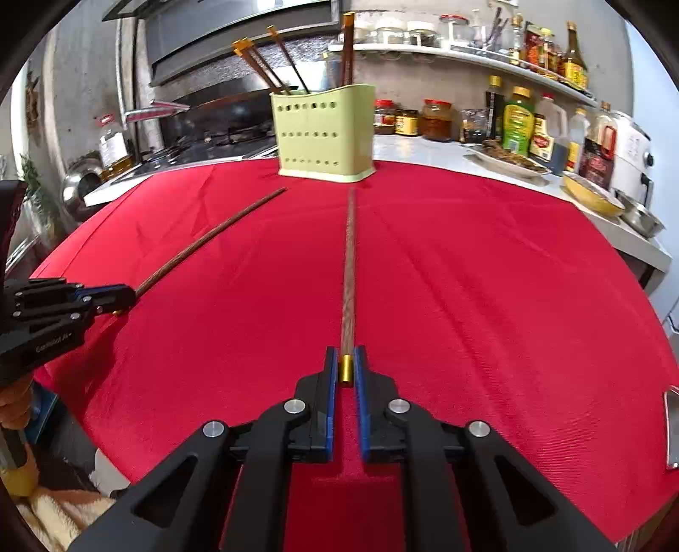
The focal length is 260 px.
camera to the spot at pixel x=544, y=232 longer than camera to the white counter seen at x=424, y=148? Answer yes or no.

No

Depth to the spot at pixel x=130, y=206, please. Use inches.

Around 14 in

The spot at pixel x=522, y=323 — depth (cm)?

Around 15 cm

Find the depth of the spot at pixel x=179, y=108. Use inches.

Around 18 in

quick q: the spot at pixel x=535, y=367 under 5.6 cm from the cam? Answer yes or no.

No

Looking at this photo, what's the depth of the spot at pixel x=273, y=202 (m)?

Around 0.29 m

